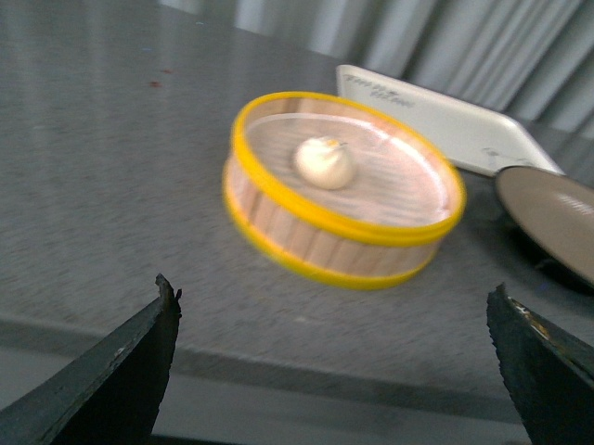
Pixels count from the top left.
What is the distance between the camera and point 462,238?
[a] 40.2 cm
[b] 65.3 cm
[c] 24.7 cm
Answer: [a] 40.2 cm
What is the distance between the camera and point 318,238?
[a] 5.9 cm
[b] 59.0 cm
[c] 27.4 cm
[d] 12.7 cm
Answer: [c] 27.4 cm
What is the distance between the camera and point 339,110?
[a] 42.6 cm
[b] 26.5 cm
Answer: [a] 42.6 cm
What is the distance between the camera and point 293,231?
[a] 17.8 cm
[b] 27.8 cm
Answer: [b] 27.8 cm
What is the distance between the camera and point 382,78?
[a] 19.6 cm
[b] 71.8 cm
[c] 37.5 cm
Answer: [b] 71.8 cm
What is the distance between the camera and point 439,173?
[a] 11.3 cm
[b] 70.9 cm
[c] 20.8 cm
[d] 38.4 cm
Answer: [d] 38.4 cm
